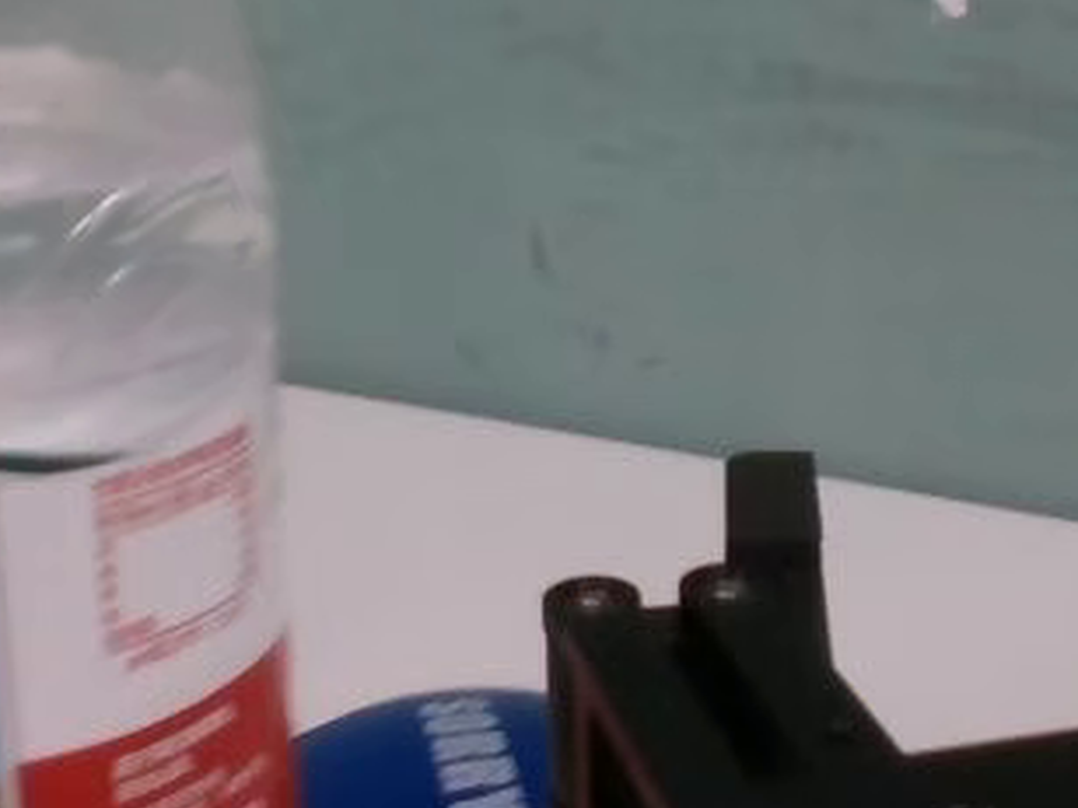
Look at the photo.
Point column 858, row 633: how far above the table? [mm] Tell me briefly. Measured up from the table, point column 858, row 633 is at 0 millimetres.
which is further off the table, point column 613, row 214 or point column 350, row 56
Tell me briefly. The one that's higher is point column 350, row 56.
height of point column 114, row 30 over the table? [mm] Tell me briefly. Point column 114, row 30 is 166 millimetres above the table.
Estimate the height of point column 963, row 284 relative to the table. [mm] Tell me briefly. Measured up from the table, point column 963, row 284 is at 54 millimetres.
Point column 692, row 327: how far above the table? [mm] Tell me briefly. Measured up from the table, point column 692, row 327 is at 33 millimetres.
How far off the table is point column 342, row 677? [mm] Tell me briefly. Relative to the table, the height of point column 342, row 677 is 0 millimetres.
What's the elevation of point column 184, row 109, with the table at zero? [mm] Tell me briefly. Point column 184, row 109 is 157 millimetres above the table.
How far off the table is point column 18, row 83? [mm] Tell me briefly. Measured up from the table, point column 18, row 83 is at 162 millimetres.
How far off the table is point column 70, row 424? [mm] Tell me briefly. Point column 70, row 424 is 129 millimetres above the table.
